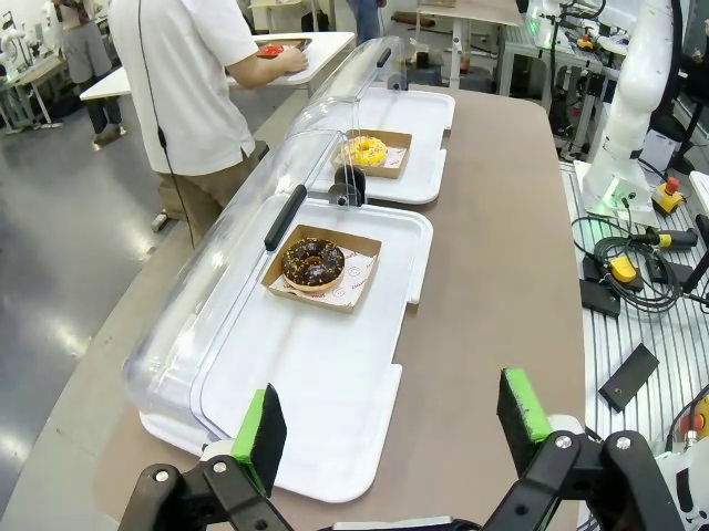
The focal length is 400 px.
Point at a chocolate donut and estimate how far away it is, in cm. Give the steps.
Pixel: (314, 262)
Opposite edges: (283, 264), (343, 264)
Span in the image = 343 − 283 = 60 px
True span ≈ 8.8 cm
Depth = focal length × true span / span in the image = 400 × 8.8 / 60 = 58.7 cm
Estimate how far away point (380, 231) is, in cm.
64.6
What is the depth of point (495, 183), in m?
0.74
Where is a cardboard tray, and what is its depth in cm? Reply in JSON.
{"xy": [366, 246], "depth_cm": 61.0}
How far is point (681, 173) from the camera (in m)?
2.18
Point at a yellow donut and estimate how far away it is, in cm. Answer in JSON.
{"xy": [366, 149], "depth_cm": 78.0}
